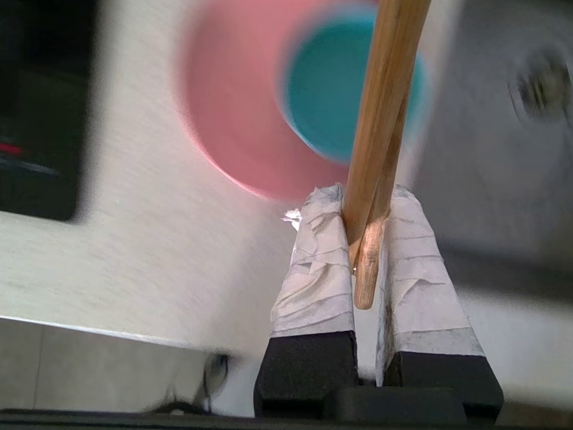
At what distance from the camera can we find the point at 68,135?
35.3 centimetres

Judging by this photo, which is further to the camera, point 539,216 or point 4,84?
point 539,216

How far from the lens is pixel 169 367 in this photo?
1379 millimetres

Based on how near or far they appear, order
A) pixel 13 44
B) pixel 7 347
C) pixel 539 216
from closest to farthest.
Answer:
pixel 13 44 < pixel 539 216 < pixel 7 347

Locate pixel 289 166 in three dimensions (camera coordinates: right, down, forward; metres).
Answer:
(0.004, -0.043, 0.356)

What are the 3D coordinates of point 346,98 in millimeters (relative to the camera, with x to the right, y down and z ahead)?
(52, -99, 332)

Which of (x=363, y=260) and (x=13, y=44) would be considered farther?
(x=13, y=44)

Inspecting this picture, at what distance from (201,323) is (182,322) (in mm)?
18

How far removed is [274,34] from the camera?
341mm

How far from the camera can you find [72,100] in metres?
0.347

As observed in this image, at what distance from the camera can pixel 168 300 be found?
391 mm

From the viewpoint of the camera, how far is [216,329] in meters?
0.398

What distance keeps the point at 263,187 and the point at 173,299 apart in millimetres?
145

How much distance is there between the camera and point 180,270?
1.263 ft

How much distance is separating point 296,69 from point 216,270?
0.200m

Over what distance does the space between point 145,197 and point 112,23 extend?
0.148m

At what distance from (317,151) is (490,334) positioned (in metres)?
0.277

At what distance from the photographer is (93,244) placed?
377 millimetres

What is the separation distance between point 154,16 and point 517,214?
56.2 cm

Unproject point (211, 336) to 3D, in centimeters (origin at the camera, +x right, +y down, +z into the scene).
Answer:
(-7.4, 12.2, 39.9)

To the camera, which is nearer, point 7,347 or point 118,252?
point 118,252

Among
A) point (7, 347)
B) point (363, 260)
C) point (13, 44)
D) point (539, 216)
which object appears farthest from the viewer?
point (7, 347)

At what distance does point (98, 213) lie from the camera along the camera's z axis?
0.371 meters
